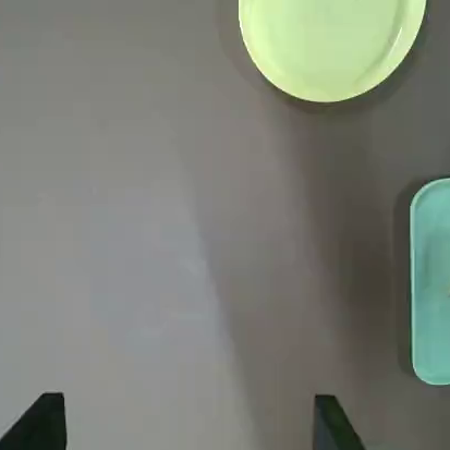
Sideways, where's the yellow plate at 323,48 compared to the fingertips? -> 11.8 centimeters to the right
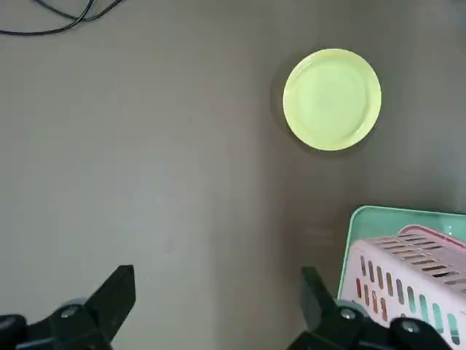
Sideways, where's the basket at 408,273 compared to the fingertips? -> 20.3 centimeters to the right
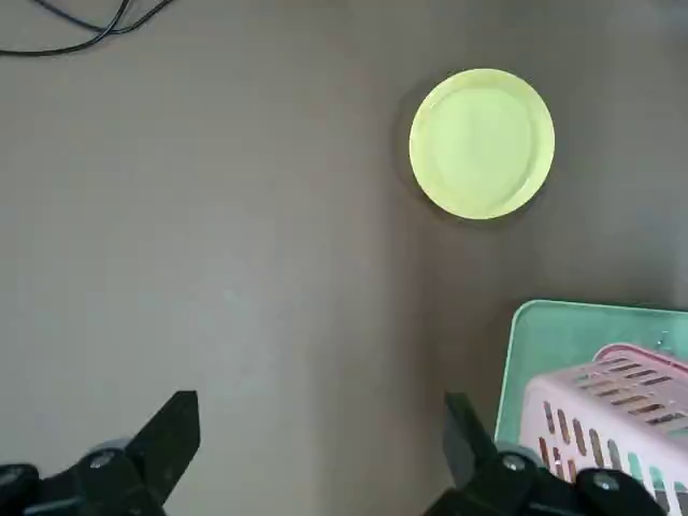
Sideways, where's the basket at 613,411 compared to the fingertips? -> 20.3 centimeters to the right
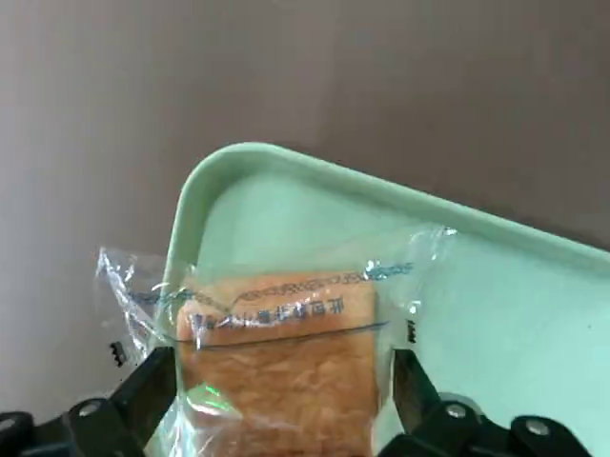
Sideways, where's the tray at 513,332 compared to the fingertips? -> 9.6 centimeters to the right
